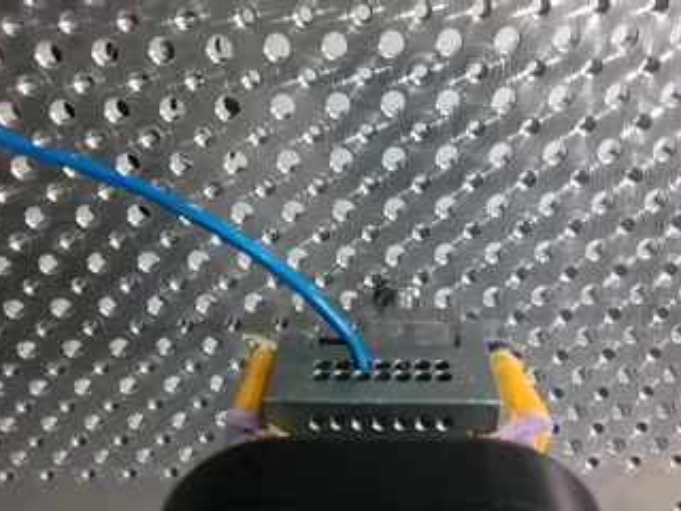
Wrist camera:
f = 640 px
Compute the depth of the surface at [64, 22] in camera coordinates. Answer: The distance from the camera to the surface at [64, 22] is 9.0 inches.
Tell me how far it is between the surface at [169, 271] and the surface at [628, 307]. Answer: The surface at [169, 271] and the surface at [628, 307] sit about 7.5 inches from each other.
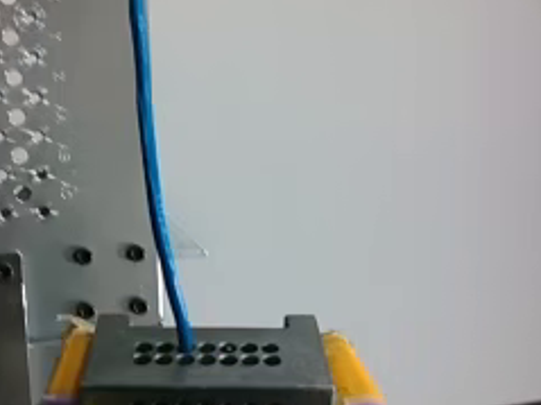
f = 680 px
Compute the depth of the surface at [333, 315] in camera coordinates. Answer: The distance from the camera to the surface at [333, 315] is 17.9 inches.
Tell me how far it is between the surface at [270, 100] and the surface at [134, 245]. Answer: The surface at [270, 100] and the surface at [134, 245] sit about 4.9 inches from each other.
